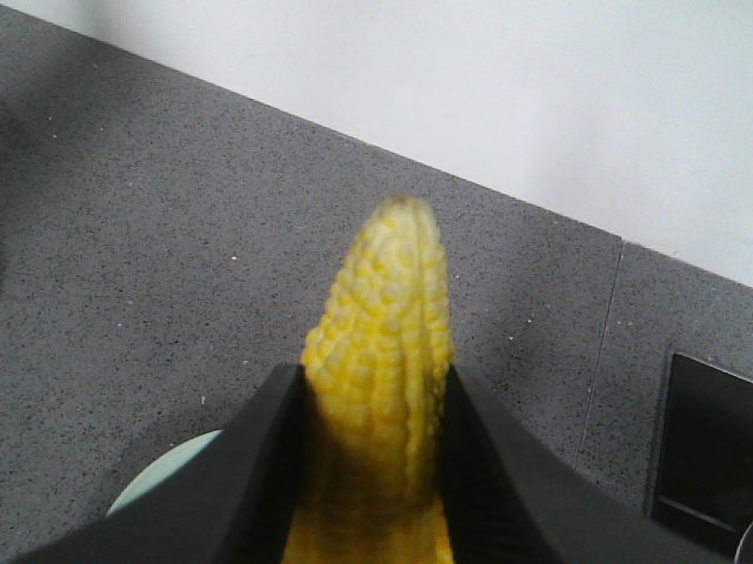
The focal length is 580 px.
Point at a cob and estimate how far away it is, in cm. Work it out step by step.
Pixel: (378, 355)
Edges: (307, 379), (443, 380)
Apparent size = √((443 − 307)² + (380 − 379)²) = 136 px
True size ≈ 2.5 cm
Depth = focal length × true size ÷ apparent size = 580 × 2.5 ÷ 136 = 10.7 cm
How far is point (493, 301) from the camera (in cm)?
51.3
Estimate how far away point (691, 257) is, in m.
0.552
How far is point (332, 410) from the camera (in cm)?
10.3
